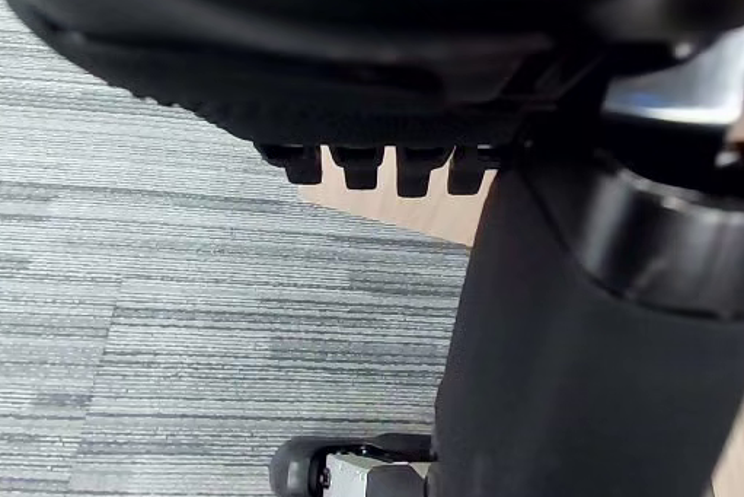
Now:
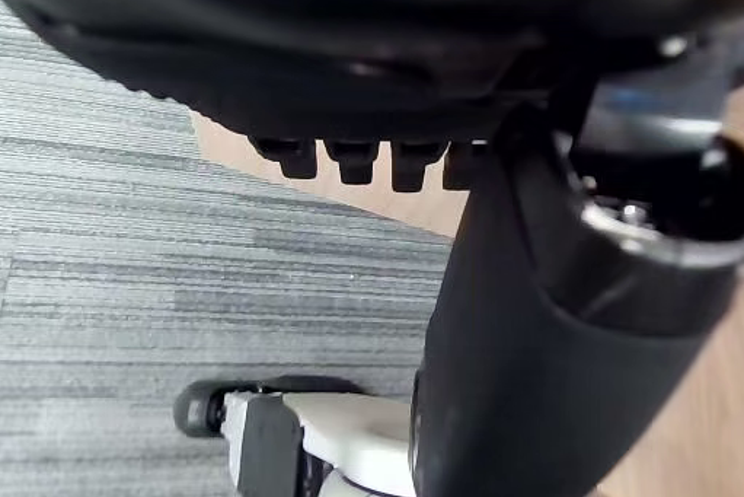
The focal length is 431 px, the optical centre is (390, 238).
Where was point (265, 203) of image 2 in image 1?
[360, 243]
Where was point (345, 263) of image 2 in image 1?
[446, 305]
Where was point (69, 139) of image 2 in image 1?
[172, 187]
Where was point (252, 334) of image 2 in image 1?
[350, 385]
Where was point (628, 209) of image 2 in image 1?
moved
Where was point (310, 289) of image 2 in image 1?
[410, 335]
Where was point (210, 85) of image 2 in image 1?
on the gripper
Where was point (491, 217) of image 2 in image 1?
on the gripper
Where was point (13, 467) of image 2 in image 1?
out of view
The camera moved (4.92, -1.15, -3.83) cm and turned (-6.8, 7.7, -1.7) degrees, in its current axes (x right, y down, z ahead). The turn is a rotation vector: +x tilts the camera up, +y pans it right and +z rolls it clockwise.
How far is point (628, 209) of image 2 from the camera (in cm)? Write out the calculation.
Match in image 1: it moved, so can't triangulate
Depth by eye ≈ 4.7 cm
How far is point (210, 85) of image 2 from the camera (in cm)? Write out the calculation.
Match in image 1: it moves with the camera, so can't triangulate
Depth by eye ≈ 5.7 cm
